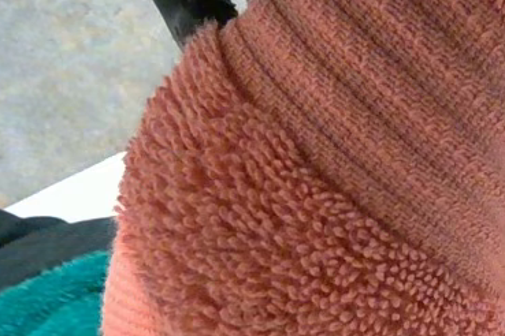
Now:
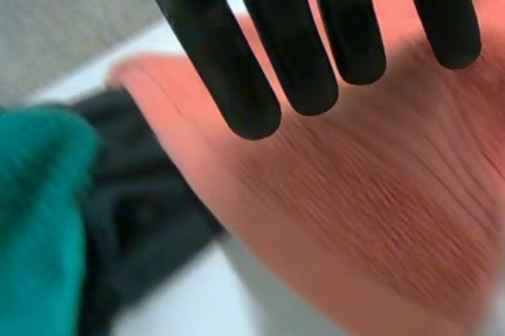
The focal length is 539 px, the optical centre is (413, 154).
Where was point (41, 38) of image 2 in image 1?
[58, 139]
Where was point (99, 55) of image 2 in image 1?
[107, 155]
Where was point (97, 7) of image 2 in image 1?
[112, 115]
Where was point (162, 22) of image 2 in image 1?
hidden
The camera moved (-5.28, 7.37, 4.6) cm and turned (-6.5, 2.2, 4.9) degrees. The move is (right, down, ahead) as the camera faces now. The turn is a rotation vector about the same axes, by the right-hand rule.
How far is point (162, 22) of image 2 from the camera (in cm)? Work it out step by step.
In image 1: hidden, so can't triangulate
Depth by eye ≈ 61.9 cm
